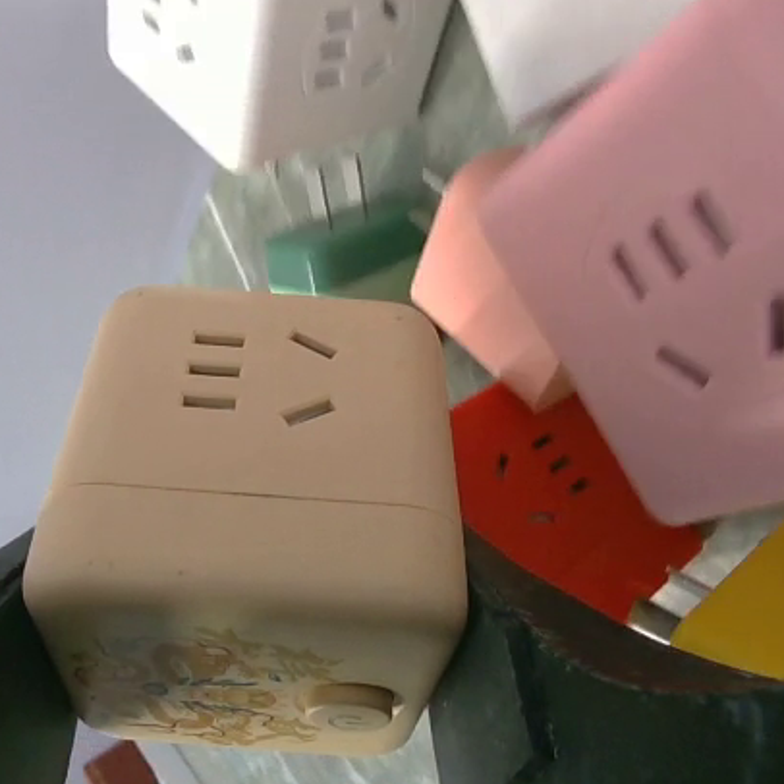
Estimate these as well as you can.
Query: Put a dot at the midpoint of the red cube at pixel <549, 481> and the white cube at pixel <269, 47>: is the red cube at pixel <549, 481> to the dot's right or left?
Result: right
Query: Which way does the red cube at pixel <549, 481> slide in the picture if it's pulled toward the beige cube at pixel <240, 520>, right or left?
Result: left
Query: Which way does the white cube at pixel <269, 47> travel if it's shoved inward, toward the photo's middle, left or right?
Result: right
Query: Sweeping your gaze from the left side of the picture, which of the pink cube at pixel <694, 327> or the beige cube at pixel <240, 520> would you notice later?
Result: the pink cube
Query: Rotate the picture 90 degrees clockwise: which edge, top or bottom, is the pink cube at pixel <694, 327> now closer to?
Result: bottom
Query: Would an on-camera flash light the beige cube at pixel <240, 520> less strongly than the white cube at pixel <269, 47>?
Result: no
